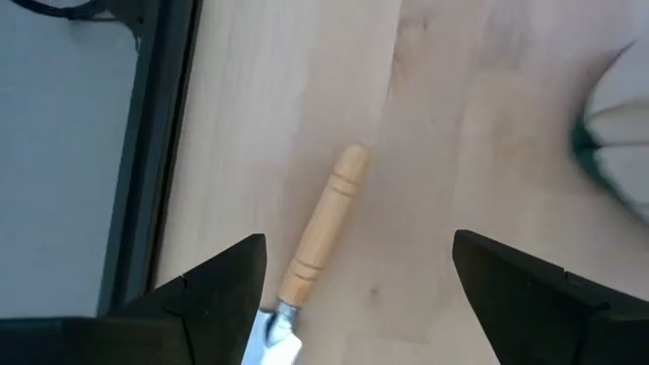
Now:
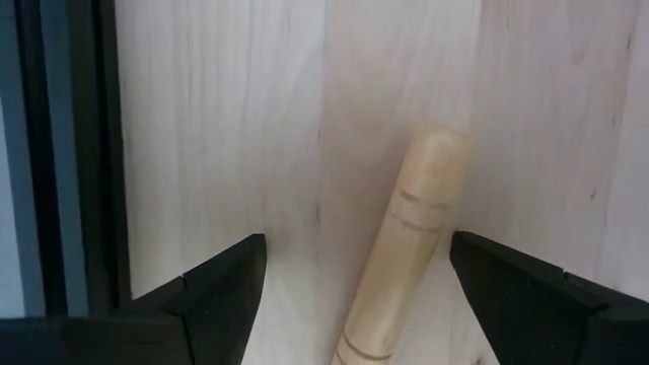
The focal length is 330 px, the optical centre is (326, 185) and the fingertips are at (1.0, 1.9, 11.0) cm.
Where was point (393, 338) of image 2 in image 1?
[324, 255]
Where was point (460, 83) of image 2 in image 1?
[373, 124]
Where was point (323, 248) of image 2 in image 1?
[287, 213]
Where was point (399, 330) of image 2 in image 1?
[329, 251]
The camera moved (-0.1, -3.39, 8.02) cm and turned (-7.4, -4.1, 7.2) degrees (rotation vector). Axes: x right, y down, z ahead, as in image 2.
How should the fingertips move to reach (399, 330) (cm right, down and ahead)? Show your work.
Same point in image 1: (329, 251)
Lens distortion: small
With the camera's turn undone = (329, 251) rotated by (7.4, 4.1, -7.2) degrees = (358, 205)
Disparity in y = 205 - 330 = -125 px
Pixels from centre = 205 - 185 = 20 px
Depth = (focal length · move down - pixels from centre · move ahead) / disparity = (330 · (-3.39) - 20 · 8.02) / (-125) = (-1118.7 - 160.4) / (-125) = -1279.1 / (-125) = 10.2 cm
Right of the camera = (x - centre x) · depth / focal length = (399 - 326) · 10.2 / 330 = 2.3 cm
Down from the camera = (y - centre y) · depth / focal length = (330 - 185) · 10.2 / 330 = 4.5 cm
Offset = (right, down, depth) - fingertips = (2.3, 4.5, 10.2) - (1.0, 1.9, 11.0) = (1.3, 2.6, -0.8) cm
Between the fingers? no
